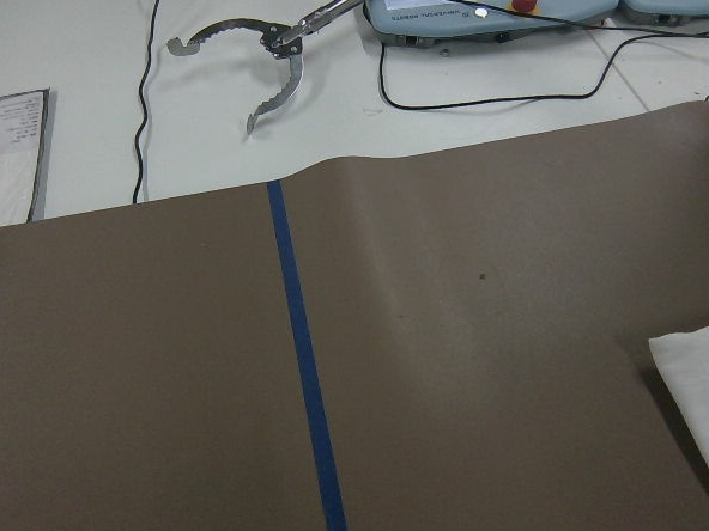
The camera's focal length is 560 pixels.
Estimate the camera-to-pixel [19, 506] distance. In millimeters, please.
289 millimetres
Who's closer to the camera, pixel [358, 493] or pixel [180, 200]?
pixel [358, 493]
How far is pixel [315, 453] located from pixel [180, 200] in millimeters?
209 millimetres
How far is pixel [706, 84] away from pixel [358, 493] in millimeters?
609 millimetres
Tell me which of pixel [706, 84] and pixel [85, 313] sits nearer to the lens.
pixel [85, 313]
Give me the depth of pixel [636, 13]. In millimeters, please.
666 millimetres
